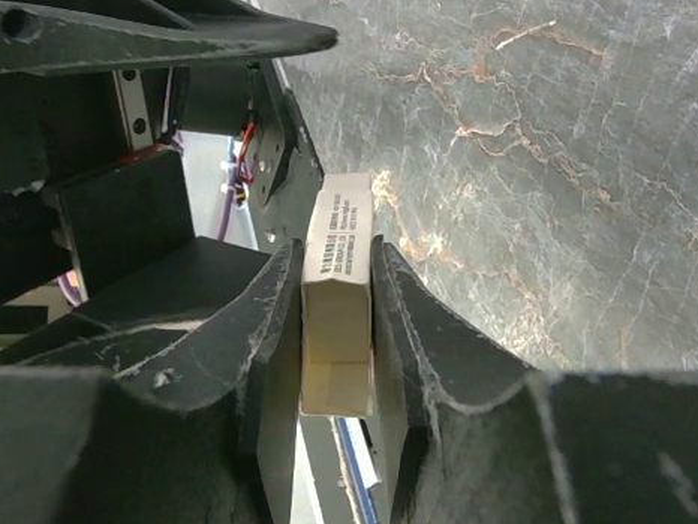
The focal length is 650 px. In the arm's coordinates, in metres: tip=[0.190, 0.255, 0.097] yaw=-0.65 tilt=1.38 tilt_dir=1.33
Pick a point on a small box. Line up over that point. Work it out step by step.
Small box: at (336, 388)
Going straight down, the gripper lands at: (625, 270)
Gap right in the image ≈ 0.011 m, after correcting for the viewing angle (in raw pixels, the point is left of the landing spot)
Gap up in the image ≈ -0.029 m
Image right, in the arm's axes = (cos(yaw), sin(yaw)) = (cos(-0.65), sin(-0.65)) = (0.796, -0.605)
Image up, in the arm's axes = (-sin(yaw), cos(yaw)) = (0.605, 0.796)
Move = gap right * image right + gap up * image up = 0.011 * (0.796, -0.605) + (-0.029) * (0.605, 0.796) = (-0.009, -0.030) m
Target = tip + move = (0.190, 0.255) + (-0.009, -0.030) = (0.181, 0.225) m
Length of the move = sqrt((-0.009)^2 + (-0.030)^2) = 0.031 m
Lined up already (within 0.02 m)? 0.031 >= 0.02, so no
